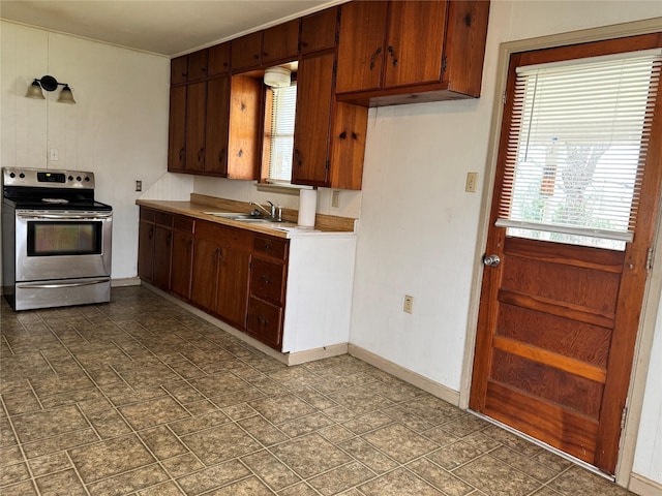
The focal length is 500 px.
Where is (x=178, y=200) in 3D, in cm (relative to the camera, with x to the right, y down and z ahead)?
(-164, -50, 533)

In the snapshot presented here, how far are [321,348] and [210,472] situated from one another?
4.90 ft

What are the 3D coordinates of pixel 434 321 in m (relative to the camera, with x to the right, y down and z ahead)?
(0.63, 0.45, 3.01)

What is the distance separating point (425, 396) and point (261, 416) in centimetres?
102

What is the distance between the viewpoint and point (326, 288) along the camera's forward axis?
3.44 m

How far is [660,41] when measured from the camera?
2076mm

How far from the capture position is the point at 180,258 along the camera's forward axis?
4.41 meters

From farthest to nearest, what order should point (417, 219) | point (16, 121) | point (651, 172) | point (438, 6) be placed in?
point (16, 121) > point (417, 219) > point (438, 6) > point (651, 172)

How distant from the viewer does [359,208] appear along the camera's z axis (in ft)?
11.5

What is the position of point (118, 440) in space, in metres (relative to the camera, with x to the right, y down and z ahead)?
(-0.96, 0.88, 2.26)

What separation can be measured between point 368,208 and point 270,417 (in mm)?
1554

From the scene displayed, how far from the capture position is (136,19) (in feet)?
12.8

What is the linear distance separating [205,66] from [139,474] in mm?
3705

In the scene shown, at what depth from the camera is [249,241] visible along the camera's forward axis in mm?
3549

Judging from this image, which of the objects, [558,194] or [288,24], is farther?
[288,24]

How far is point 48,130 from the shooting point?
4.51 meters

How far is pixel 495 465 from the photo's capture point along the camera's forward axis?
90.2 inches

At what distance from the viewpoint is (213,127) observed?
4.52 m

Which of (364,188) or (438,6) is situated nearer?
(438,6)

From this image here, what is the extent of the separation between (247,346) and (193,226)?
47.7 inches

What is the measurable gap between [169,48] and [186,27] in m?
0.82

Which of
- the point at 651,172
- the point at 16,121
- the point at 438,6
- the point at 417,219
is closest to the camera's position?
the point at 651,172
